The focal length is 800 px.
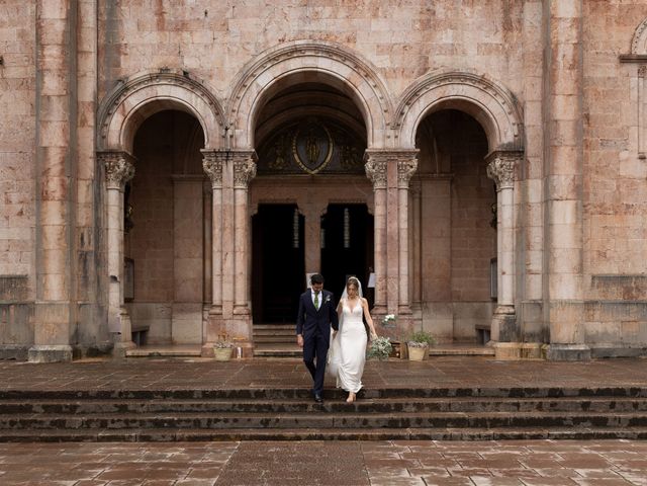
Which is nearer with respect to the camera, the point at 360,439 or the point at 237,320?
the point at 360,439

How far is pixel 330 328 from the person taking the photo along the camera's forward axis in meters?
11.8

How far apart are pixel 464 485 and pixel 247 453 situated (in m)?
2.82

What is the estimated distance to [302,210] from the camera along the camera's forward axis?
21234 millimetres

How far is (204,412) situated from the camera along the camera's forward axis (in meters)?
11.3

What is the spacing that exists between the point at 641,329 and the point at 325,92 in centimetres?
962

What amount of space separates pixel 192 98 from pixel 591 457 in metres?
11.6

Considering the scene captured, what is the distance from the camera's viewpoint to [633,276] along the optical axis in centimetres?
1723

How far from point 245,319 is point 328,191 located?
5.40 metres

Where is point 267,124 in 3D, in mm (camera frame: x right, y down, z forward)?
(-1478, -3130, 21109)

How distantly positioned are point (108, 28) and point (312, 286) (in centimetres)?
917

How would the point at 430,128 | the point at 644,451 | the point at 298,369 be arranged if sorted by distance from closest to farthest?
1. the point at 644,451
2. the point at 298,369
3. the point at 430,128

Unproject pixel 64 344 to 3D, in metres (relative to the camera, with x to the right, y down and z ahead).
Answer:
(-5.39, 2.11, 16.64)

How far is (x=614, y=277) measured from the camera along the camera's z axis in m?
17.2

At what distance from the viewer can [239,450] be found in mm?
9781

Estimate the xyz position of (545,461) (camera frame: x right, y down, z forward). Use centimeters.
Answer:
(252, 247, 909)

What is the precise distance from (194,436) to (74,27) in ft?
35.1

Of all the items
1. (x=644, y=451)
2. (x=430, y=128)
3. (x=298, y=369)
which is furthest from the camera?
(x=430, y=128)

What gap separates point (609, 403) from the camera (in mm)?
11406

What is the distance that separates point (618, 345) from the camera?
56.0 ft

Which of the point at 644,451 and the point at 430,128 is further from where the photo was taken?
the point at 430,128

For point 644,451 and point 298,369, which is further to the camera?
point 298,369

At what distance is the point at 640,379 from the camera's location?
514 inches
